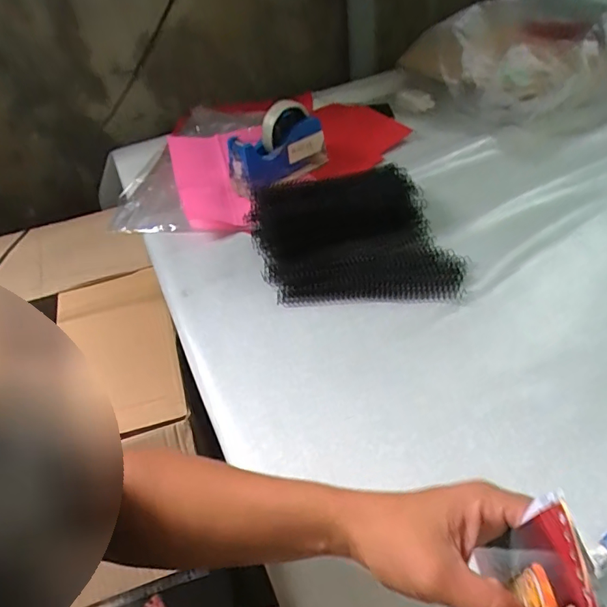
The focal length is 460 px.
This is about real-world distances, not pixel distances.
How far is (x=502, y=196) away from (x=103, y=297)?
0.66 m

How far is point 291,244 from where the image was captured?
61.5 cm

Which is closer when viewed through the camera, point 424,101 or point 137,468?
point 137,468

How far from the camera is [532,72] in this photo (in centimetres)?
77.4

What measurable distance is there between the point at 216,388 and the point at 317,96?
0.82 metres

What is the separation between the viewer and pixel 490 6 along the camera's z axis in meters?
0.88

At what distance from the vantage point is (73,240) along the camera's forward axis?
88.6cm

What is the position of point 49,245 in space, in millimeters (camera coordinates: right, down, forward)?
(-490, -112, 897)

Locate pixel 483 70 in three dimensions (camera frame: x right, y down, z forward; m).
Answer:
(0.326, -0.422, 0.842)

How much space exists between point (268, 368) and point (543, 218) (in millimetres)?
429

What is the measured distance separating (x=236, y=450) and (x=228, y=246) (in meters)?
0.31

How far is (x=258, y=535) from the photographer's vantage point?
29.8cm

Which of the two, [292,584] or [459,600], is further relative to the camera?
[292,584]

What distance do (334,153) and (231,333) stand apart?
43.0 centimetres

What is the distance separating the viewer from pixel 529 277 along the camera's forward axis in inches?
22.26

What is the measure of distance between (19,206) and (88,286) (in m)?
0.49

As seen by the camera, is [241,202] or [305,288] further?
[241,202]

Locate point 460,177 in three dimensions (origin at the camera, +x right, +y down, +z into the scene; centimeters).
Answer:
(24.3, -19.5, 72.0)

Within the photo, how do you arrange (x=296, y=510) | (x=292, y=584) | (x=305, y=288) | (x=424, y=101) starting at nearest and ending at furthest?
(x=296, y=510)
(x=292, y=584)
(x=305, y=288)
(x=424, y=101)

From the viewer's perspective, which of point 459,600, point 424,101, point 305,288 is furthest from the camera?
point 424,101

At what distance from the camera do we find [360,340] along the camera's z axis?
1.687 feet

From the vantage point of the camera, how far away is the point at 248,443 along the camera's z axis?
0.44m

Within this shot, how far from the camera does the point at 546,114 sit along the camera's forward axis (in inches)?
30.07
